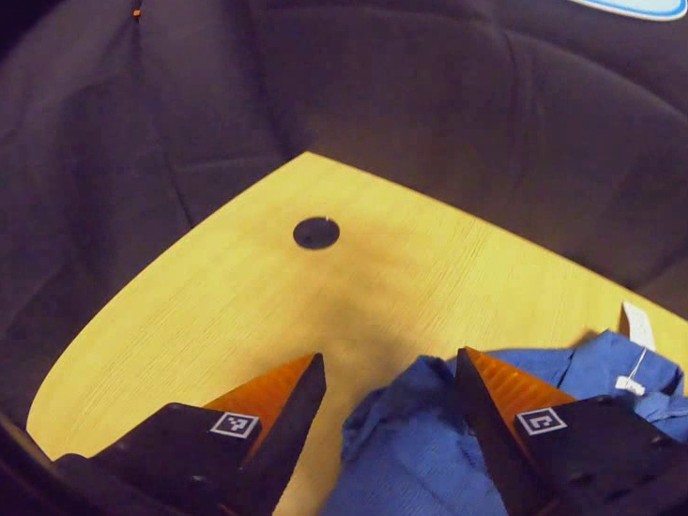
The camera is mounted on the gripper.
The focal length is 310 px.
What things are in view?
A blue cloth item with white tags, a light tabletop with a round dark hole, dark fabric around it, and two gripper fingers with square markers.
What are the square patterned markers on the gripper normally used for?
They are normally used to let a camera track the position of the gripper fingers.
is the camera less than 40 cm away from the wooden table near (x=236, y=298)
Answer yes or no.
Yes.
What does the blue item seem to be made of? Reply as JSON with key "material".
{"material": "fabric"}
